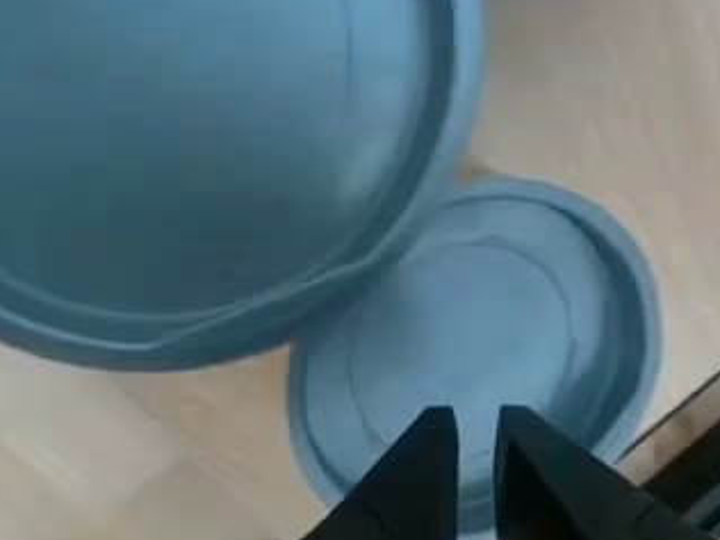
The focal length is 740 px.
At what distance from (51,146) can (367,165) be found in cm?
3.4

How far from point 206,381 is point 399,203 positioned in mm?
121

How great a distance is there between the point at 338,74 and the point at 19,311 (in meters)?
0.04

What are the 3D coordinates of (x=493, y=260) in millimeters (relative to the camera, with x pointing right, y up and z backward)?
(27, 2, -147)

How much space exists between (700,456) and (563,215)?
0.431ft

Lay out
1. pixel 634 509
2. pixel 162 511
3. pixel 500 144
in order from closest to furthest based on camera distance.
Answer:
1. pixel 634 509
2. pixel 500 144
3. pixel 162 511

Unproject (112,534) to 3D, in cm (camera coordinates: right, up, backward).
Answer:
(-6.5, -7.0, -19.5)

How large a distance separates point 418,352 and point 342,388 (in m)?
0.02

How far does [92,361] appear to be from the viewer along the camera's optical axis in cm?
8.1

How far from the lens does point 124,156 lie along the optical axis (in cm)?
8.2

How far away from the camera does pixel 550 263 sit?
0.15 m

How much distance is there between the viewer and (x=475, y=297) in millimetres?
148

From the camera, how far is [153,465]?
7.60 inches

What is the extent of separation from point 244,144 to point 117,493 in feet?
0.46

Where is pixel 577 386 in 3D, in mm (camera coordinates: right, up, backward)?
(47, -25, -154)

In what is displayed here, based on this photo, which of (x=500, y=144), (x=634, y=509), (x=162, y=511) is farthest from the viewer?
(x=162, y=511)

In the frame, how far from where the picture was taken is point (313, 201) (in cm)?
8.6

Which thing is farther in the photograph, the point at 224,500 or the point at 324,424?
the point at 224,500

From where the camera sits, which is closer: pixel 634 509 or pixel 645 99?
pixel 634 509

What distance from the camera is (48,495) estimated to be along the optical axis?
188mm

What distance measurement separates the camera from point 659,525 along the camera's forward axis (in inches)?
2.61

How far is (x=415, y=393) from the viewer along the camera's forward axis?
0.499ft
